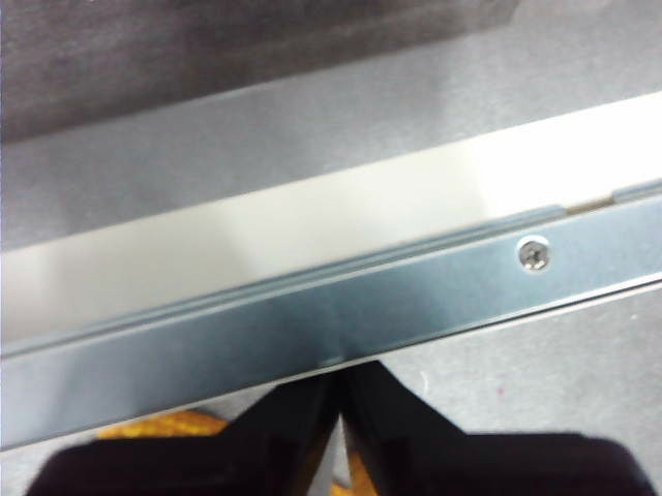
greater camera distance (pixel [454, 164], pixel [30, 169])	pixel [30, 169]
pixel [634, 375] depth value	220 millimeters
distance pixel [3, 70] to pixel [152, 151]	56 millimeters
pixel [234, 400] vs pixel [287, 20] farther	pixel [234, 400]
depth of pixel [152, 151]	175 millimeters
